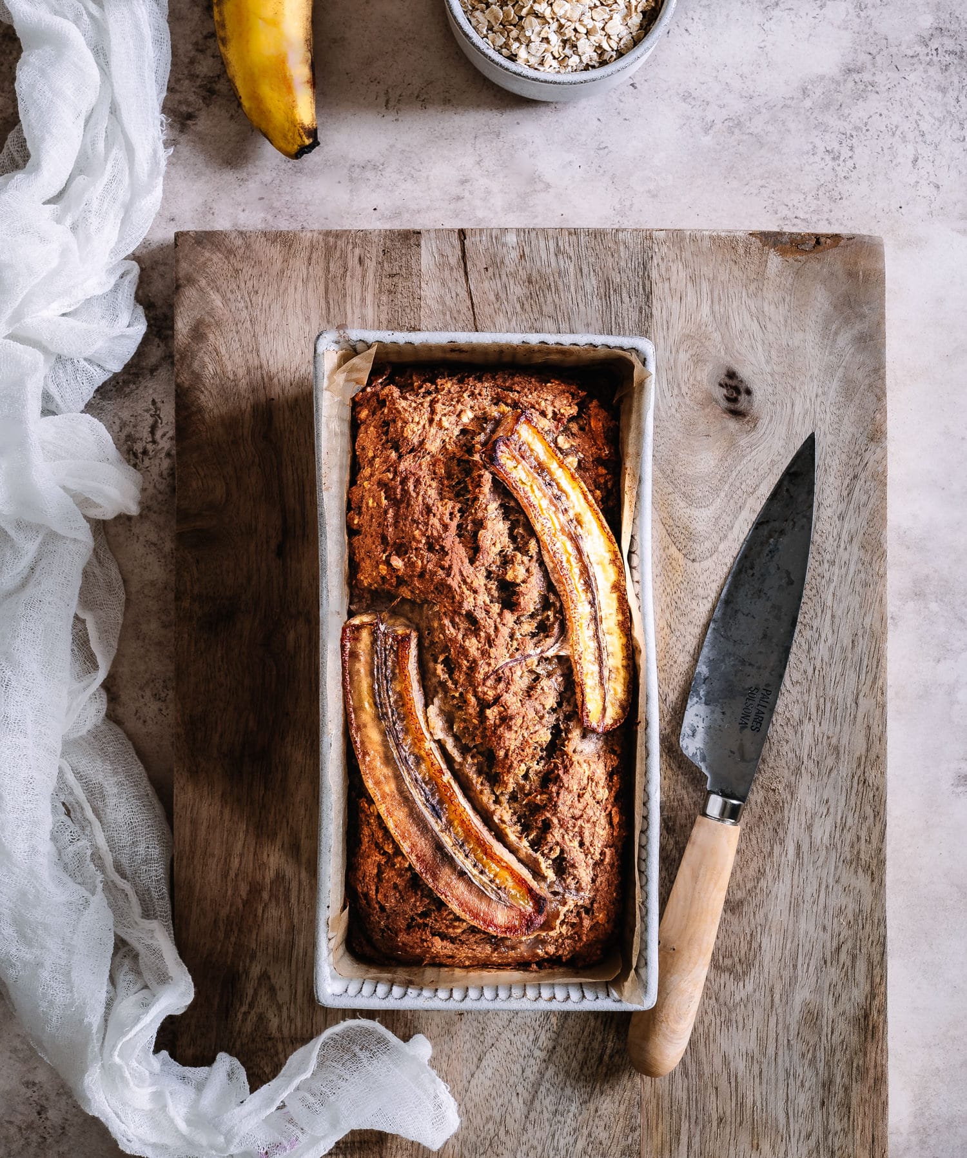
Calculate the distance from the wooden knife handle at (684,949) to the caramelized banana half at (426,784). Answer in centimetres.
About 13.3 cm apart.
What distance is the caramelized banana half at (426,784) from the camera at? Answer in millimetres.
505 mm.
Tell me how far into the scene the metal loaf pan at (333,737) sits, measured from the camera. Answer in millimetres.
About 508 mm.
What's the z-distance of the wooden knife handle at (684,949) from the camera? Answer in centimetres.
It's 55.0 cm away.
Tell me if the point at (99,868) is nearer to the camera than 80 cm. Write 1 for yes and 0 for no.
1
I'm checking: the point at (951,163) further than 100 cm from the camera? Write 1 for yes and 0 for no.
0
